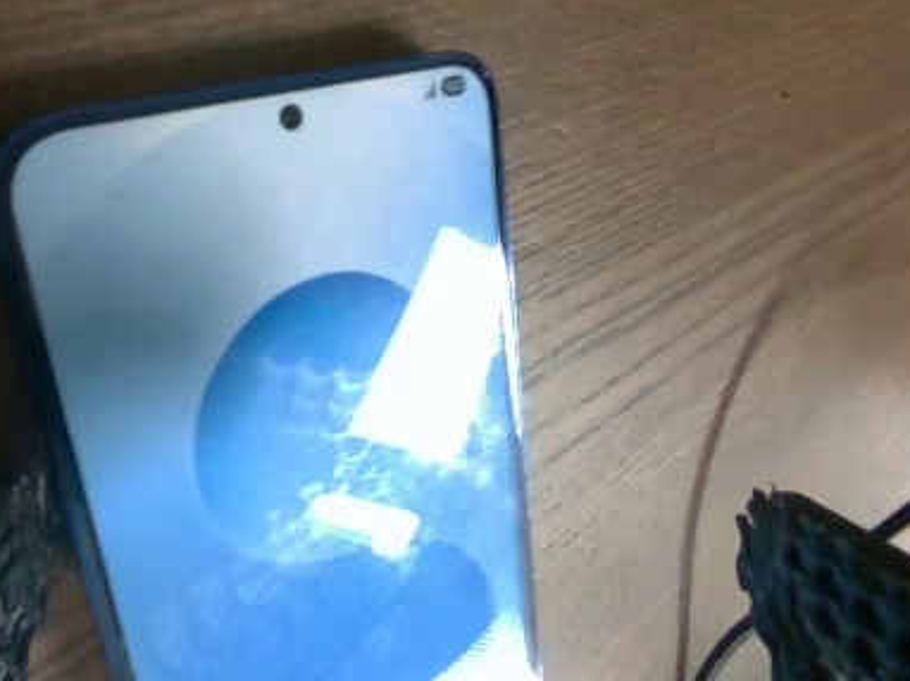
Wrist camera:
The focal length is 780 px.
Counting only the direction the gripper points, the phone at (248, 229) is ahead of the jaw tips by 2.3 cm.
In the plane normal to the approach direction, the tool must move to align with the phone by 2.1 cm to the left and 3.0 cm up.
